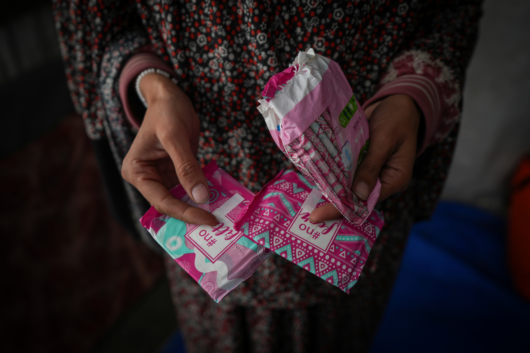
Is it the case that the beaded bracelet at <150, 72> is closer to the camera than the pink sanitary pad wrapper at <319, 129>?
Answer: no
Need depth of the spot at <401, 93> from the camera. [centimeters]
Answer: 39.8 centimeters
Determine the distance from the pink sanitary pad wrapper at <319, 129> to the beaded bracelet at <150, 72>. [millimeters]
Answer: 228 millimeters
